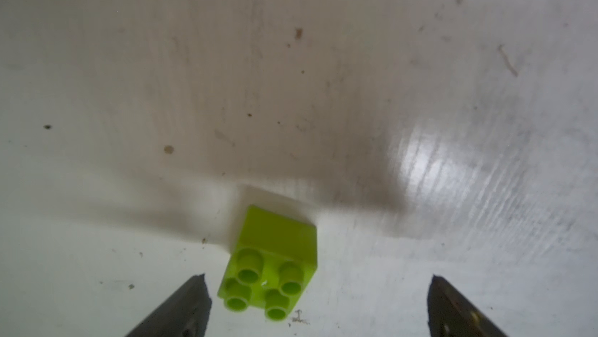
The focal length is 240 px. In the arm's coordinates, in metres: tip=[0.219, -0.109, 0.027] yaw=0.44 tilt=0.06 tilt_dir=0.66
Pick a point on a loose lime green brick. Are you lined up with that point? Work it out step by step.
Loose lime green brick: pixel (272, 269)
Where the gripper would land: (315, 249)
Gap right in the image: about -0.017 m
Gap up in the image: about 0.011 m (as if seen from straight overhead; perspective puts the point's pixel below the landing spot)
Image right, in the arm's axes = (cos(yaw), sin(yaw)) = (cos(0.44), sin(0.44)) = (0.905, 0.426)
Image up, in the arm's axes = (-sin(yaw), cos(yaw)) = (-0.426, 0.905)
Move = gap right * image right + gap up * image up = -0.017 * (0.905, 0.426) + 0.011 * (-0.426, 0.905) = (-0.020, 0.003) m
Target = tip + move = (0.219, -0.109) + (-0.020, 0.003) = (0.199, -0.106) m
Length of the move = sqrt((-0.020)^2 + 0.003^2) = 0.02022 m
Lined up (within 0.02 m)? 0.02022 >= 0.02, so no
